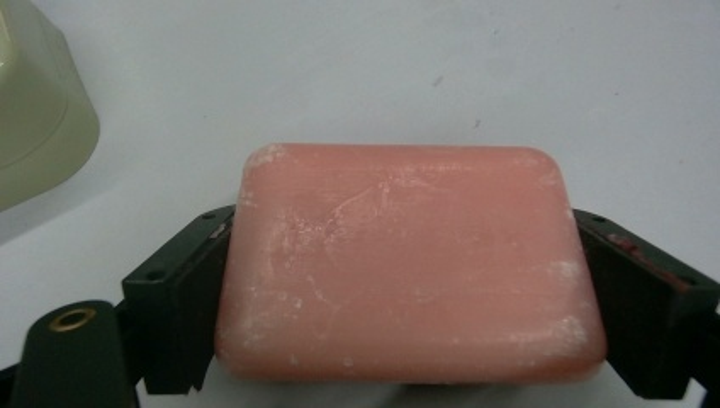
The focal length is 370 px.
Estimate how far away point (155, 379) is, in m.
0.064
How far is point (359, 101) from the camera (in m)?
0.128
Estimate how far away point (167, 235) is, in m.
0.107
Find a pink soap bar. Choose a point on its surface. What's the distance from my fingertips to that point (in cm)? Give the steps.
Where the fingertips would meet: at (391, 228), depth ~ 11.4 cm
Pink soap bar: at (408, 276), depth ~ 6.4 cm
Ahead = object depth - fingertip depth = 6.4 - 11.4 = -5.0 cm
Right of the fingertips ~ -0.1 cm
Down from the fingertips ~ 0.5 cm
Distance = sqrt(ahead**2 + right**2 + down**2) = sqrt((-5.0)**2 + (-0.1)**2 + 0.5**2) = 5.0 cm
